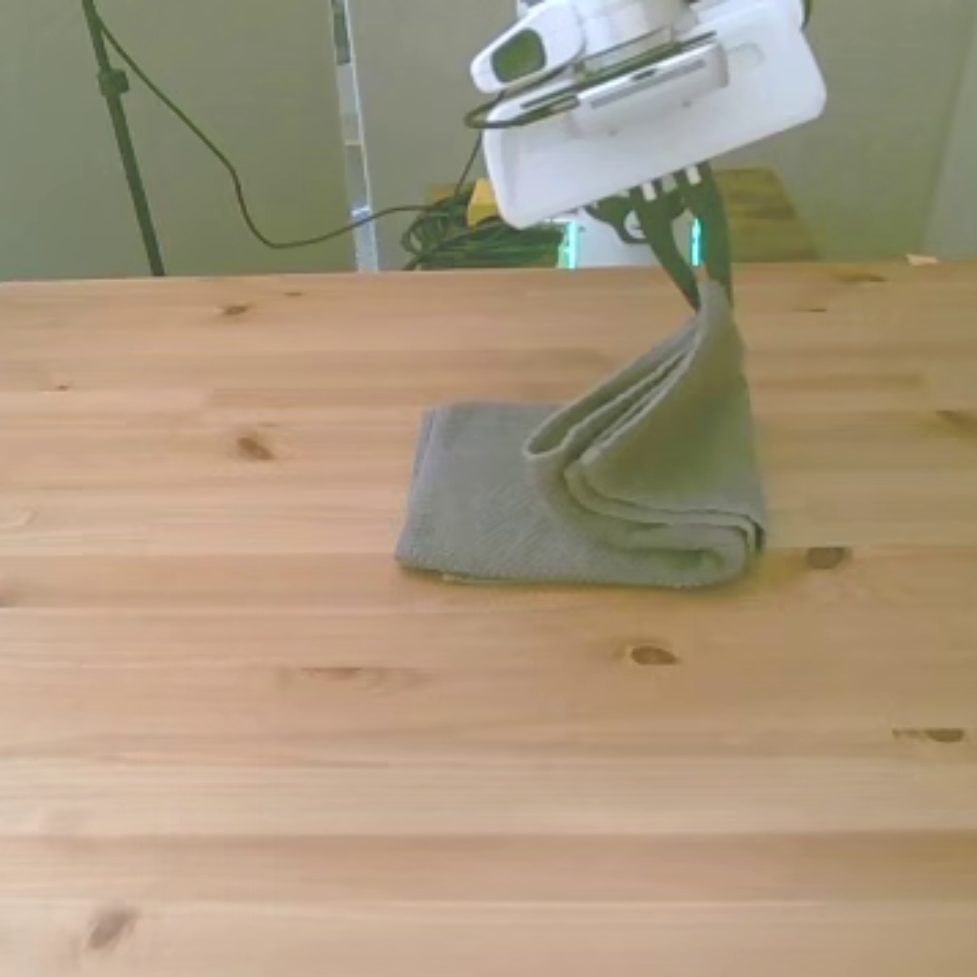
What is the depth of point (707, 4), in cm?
61.5
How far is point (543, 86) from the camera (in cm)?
60.8
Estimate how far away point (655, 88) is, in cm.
61.8
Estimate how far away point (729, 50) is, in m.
0.610
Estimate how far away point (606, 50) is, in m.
0.589
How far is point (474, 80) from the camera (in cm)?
60.7
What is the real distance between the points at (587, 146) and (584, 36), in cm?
6.5
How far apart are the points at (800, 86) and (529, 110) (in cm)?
15.3
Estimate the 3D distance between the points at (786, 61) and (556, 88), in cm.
13.0
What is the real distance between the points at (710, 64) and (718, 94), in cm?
1.7
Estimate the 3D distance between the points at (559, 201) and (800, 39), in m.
0.160
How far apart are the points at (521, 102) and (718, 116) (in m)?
0.113
